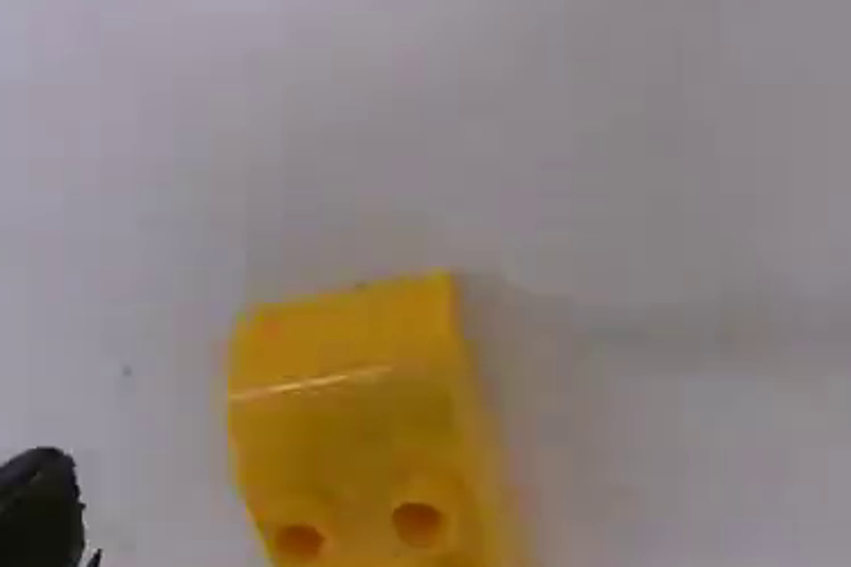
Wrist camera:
| the studded yellow block offset from gripper (L/R) | 1.7cm to the left |
| fingertips to the studded yellow block along approach axis | 1.1cm |
